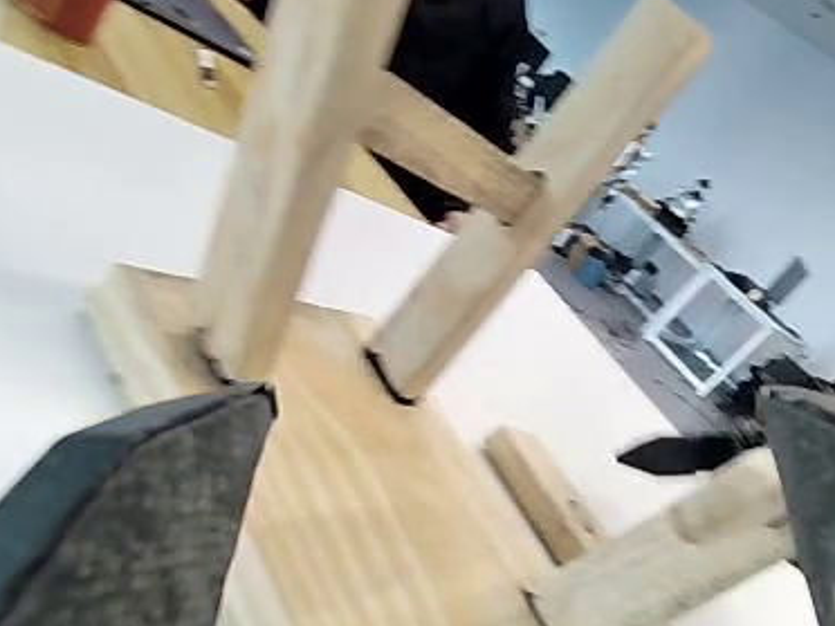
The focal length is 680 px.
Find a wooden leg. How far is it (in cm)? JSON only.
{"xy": [656, 50], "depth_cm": 28.2}
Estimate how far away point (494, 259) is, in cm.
30.7
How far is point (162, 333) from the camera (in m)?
0.246
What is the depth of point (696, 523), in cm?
26.0
